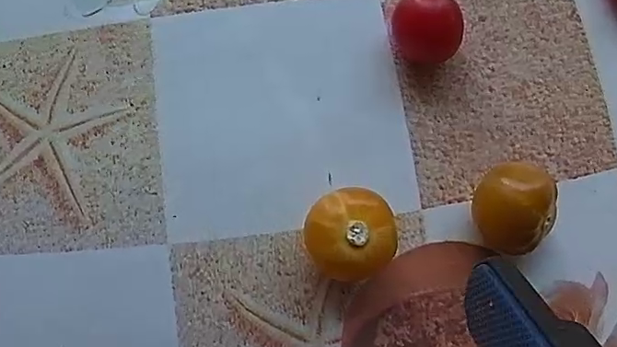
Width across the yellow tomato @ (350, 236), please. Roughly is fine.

2 cm.

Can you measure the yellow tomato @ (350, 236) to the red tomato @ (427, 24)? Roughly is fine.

6 cm.

